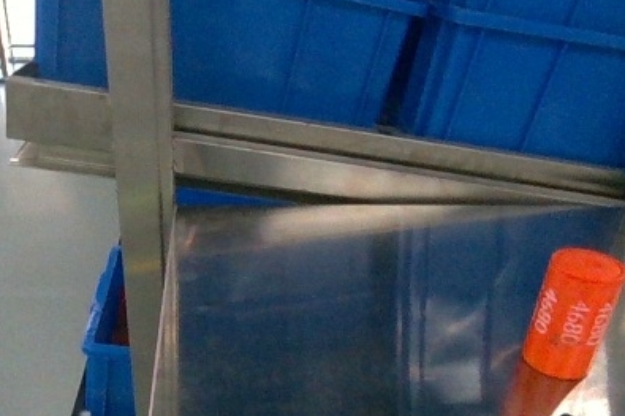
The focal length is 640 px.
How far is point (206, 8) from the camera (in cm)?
76.0
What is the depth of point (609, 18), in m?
0.717
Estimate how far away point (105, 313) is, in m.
1.068
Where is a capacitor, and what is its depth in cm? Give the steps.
Location: (573, 313)
Endpoints: (551, 376), (593, 250)
Size in pixels = √((593 − 551)² + (376 − 250)²) = 133 px
Actual size ≈ 9.4 cm
Depth = focal length × actual size / size in pixels = 640 × 9.4 / 133 = 45.2 cm
